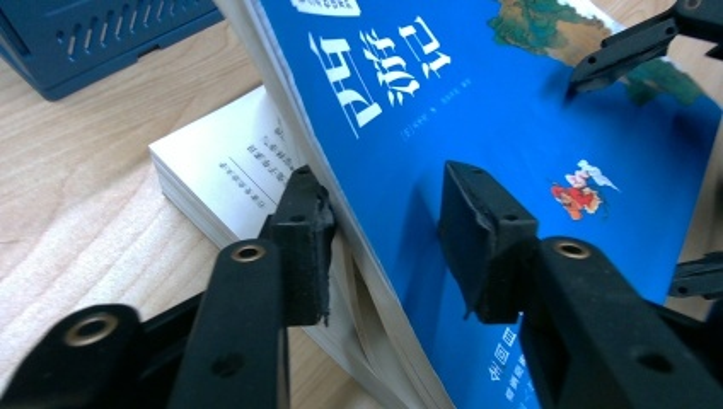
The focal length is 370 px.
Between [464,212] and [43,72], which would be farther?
[43,72]

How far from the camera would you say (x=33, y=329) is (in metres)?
0.113

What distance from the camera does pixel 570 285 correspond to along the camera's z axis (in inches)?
2.42

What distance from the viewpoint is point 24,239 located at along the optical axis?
124mm

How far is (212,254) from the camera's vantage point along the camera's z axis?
0.136m

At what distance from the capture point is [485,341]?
101mm

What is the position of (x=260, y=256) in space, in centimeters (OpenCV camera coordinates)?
(-2.0, 1.0, 7.2)

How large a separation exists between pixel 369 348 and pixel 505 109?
113 mm

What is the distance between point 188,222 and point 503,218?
0.114m

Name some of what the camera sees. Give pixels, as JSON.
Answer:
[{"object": "white book", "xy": [225, 171]}]

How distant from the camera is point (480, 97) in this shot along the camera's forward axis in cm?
15.4

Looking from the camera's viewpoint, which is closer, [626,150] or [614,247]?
[614,247]

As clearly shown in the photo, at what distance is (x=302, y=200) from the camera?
0.281 ft

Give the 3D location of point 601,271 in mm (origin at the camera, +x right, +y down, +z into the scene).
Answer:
(42, 12, 65)

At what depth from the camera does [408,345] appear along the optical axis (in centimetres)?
10.4

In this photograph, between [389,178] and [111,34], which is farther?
[111,34]

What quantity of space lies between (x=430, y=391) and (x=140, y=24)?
174mm

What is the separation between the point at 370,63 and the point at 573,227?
0.098 meters
